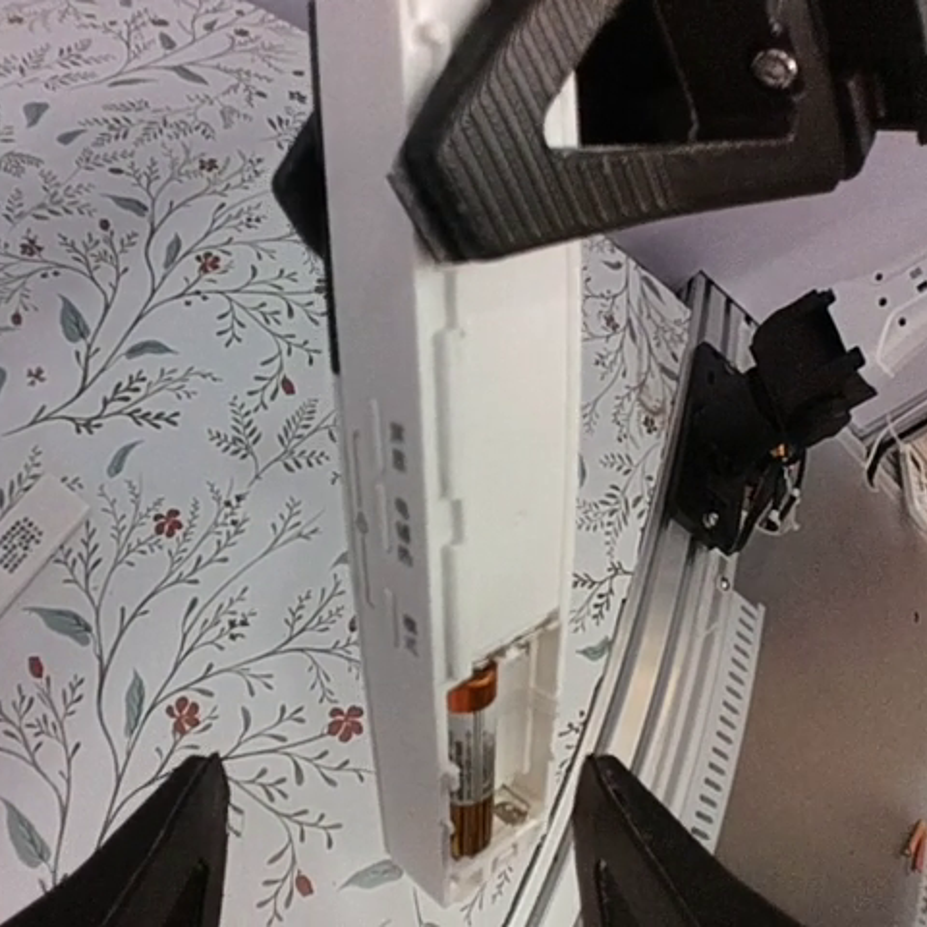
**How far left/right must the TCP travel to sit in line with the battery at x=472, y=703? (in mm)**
Roughly 10 millimetres right.

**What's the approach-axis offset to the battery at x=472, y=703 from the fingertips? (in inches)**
0.3 inches ahead.

